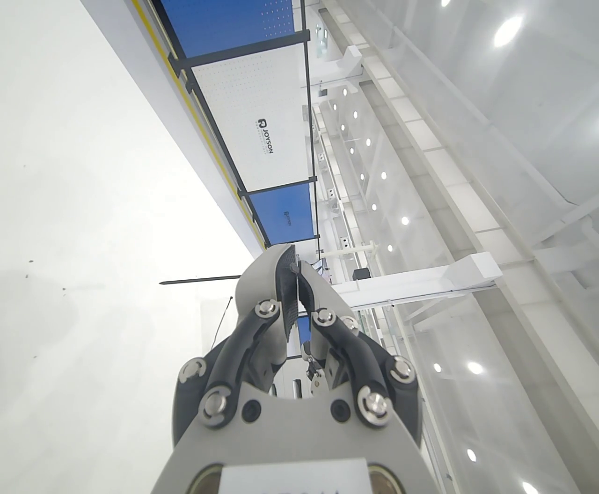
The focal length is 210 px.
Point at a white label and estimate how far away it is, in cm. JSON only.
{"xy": [335, 475], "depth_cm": 4.5}
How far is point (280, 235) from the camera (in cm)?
323.2
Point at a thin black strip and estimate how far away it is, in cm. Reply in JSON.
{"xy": [302, 36], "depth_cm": 161.6}
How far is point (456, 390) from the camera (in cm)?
342.3
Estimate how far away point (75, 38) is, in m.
0.206
